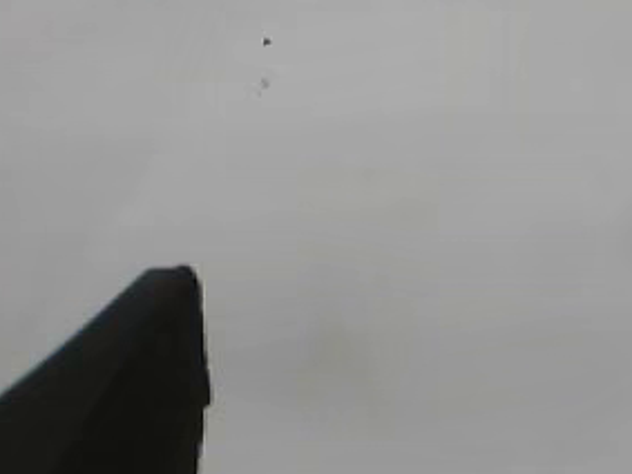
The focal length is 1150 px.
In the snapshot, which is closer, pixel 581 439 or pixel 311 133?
pixel 581 439

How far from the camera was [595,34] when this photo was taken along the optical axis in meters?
0.411

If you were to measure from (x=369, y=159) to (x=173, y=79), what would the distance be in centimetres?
8.6

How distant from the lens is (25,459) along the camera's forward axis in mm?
89

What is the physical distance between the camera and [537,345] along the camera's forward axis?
0.359 meters

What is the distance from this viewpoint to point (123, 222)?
41.1 centimetres

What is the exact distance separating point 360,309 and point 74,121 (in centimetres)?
13.6

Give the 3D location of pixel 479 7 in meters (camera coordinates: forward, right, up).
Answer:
(0.427, 0.061, 0.086)

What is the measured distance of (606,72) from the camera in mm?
402

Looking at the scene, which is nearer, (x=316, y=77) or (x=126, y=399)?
(x=126, y=399)

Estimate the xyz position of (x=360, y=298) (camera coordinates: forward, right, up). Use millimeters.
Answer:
(378, 15, -20)

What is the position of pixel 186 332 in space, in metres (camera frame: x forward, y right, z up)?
(0.119, -0.013, -0.009)

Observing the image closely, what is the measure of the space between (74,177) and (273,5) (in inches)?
3.88

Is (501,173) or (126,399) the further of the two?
(501,173)

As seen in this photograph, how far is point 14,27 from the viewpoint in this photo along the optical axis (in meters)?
0.465

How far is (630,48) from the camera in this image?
0.405m

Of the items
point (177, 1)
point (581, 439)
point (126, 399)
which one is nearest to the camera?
point (126, 399)

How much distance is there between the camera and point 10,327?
1.308ft

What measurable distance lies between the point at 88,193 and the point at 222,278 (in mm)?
63

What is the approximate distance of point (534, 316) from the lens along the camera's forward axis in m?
0.363

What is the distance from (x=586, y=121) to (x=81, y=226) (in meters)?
0.178

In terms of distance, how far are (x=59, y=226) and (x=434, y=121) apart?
134 mm

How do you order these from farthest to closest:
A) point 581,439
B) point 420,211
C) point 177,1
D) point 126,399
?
point 177,1, point 420,211, point 581,439, point 126,399
